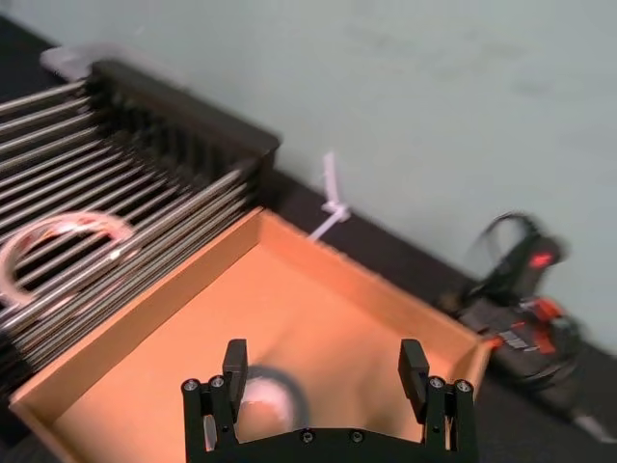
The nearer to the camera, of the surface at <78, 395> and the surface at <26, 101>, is the surface at <78, 395>.
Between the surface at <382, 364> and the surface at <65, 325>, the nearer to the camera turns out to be the surface at <65, 325>.
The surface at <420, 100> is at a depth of 31 cm.
